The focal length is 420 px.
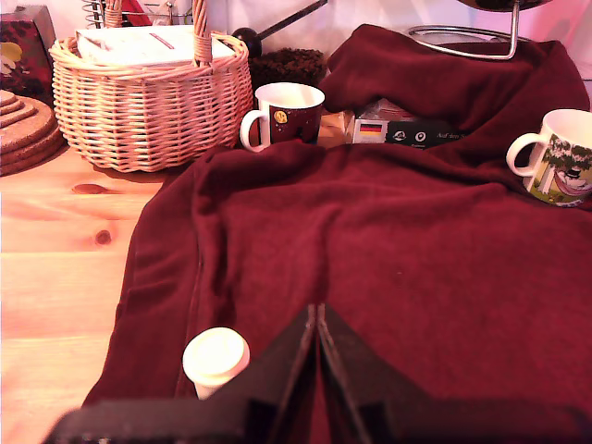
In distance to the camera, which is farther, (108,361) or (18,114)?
(18,114)

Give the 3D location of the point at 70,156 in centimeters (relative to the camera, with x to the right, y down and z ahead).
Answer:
(-23.7, -7.2, 43.7)

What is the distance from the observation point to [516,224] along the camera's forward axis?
1.289 feet

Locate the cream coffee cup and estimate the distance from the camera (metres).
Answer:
[559, 159], 0.406 metres

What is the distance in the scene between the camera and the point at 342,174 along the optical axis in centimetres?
43.3

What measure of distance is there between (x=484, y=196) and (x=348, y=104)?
20.3 cm

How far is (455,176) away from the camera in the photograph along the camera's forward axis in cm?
44.3

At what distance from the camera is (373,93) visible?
1.634 feet

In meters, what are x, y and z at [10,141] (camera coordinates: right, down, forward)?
(-0.291, -0.085, 0.423)

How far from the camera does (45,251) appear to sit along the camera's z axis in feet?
1.090

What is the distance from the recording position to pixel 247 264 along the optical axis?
1.086ft

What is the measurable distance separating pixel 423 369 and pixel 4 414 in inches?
9.75

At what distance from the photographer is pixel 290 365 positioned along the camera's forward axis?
3.51 inches

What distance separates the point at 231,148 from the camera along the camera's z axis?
453 millimetres

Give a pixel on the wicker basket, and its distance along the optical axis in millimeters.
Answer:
(148, 103), 422 millimeters

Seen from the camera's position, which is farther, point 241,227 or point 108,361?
point 241,227

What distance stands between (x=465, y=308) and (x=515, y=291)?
0.159ft

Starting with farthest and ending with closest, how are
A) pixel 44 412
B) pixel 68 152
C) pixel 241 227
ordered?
1. pixel 68 152
2. pixel 241 227
3. pixel 44 412

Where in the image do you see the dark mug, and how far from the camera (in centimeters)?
(284,116), 46.1 centimeters

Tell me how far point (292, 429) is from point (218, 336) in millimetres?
157
